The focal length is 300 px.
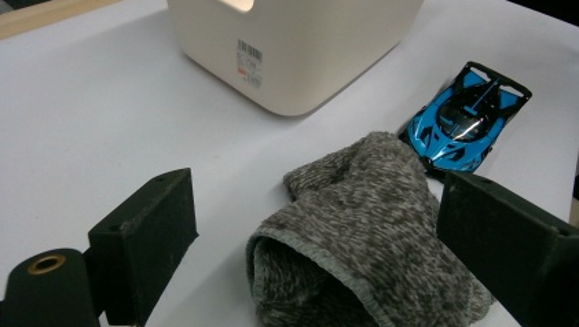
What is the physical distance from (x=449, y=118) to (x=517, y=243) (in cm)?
22.5

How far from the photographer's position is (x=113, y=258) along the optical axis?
0.063 meters

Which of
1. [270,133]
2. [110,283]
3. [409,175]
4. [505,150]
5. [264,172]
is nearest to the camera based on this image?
[110,283]

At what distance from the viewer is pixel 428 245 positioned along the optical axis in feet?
0.414

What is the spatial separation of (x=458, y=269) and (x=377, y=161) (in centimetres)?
6.2

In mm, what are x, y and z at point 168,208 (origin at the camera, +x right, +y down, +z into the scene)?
(-33, 12, 80)

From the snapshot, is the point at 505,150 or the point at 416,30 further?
the point at 416,30

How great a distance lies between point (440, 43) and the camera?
0.388m

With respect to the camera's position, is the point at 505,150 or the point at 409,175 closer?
the point at 409,175

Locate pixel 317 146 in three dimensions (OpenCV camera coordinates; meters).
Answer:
(0.024, -0.015, 0.259)

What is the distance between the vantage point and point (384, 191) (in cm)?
14.1

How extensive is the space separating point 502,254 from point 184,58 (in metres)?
0.314

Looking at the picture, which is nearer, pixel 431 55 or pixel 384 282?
pixel 384 282

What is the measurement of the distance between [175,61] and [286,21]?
16.3 cm

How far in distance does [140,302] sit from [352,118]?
248mm

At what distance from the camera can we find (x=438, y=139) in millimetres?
252

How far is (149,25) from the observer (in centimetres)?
33.5

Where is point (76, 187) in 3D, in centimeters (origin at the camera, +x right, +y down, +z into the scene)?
(-15.1, 1.7, 21.0)

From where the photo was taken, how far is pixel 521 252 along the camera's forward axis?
0.067 metres

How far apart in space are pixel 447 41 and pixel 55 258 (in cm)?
45.6

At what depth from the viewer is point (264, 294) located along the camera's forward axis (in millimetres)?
138

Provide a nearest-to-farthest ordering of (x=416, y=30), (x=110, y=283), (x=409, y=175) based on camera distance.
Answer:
1. (x=110, y=283)
2. (x=409, y=175)
3. (x=416, y=30)

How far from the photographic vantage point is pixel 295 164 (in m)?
0.245
